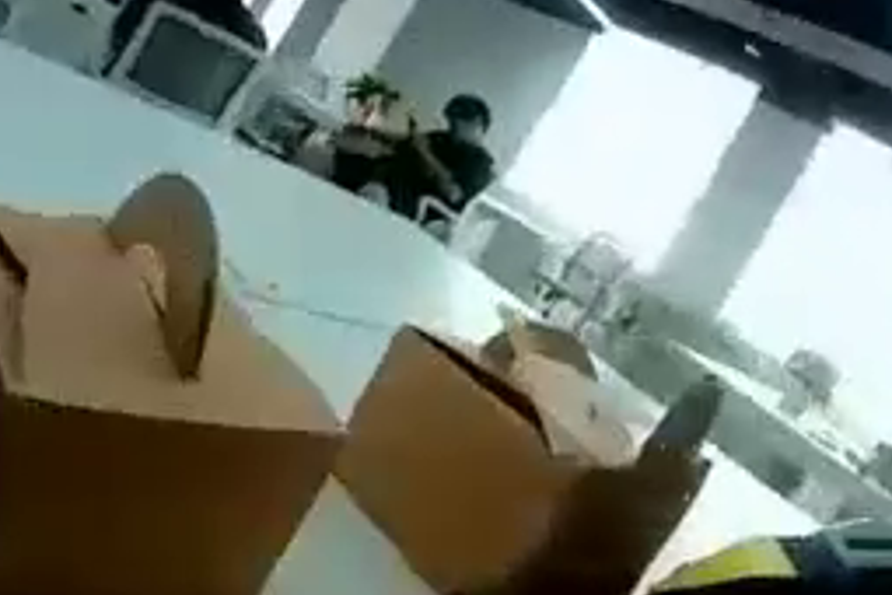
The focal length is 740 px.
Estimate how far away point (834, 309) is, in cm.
414.1
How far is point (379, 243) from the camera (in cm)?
98.6
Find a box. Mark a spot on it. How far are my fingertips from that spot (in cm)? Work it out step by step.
Where the fingertips would meet: at (449, 565), depth ~ 12.4 cm
Box: at (491, 456), depth ~ 29.6 cm
Forward = object depth - fingertip depth = 29.6 - 12.4 = 17.2 cm
Right of the fingertips ~ 1.4 cm
Down from the fingertips ~ 2.1 cm
Distance = sqrt(forward**2 + right**2 + down**2) = sqrt(17.2**2 + 1.4**2 + 2.1**2) = 17.4 cm
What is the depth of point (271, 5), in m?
5.553
